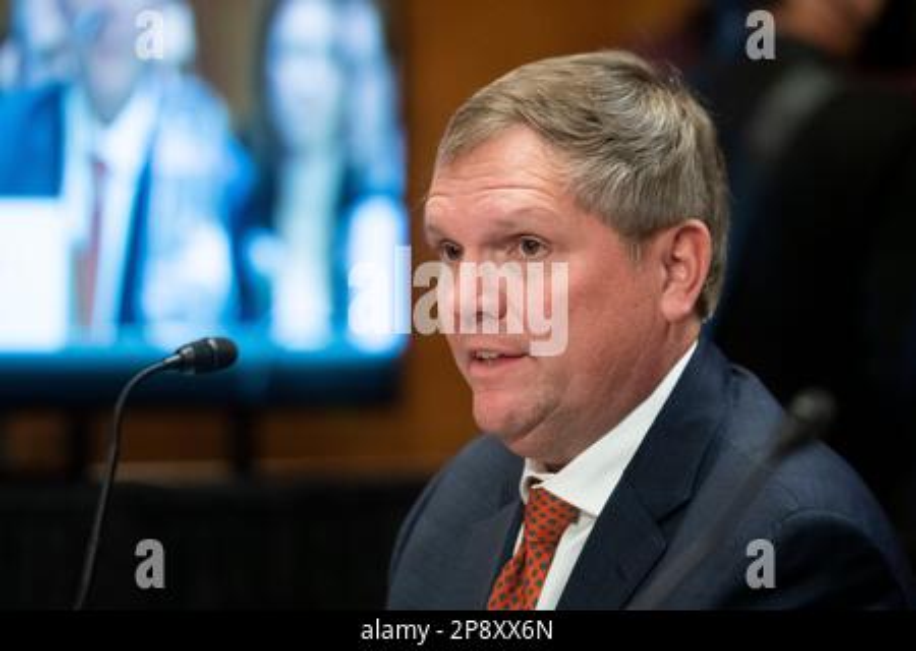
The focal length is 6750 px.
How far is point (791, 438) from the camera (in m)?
3.672
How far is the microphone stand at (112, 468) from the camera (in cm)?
384.4
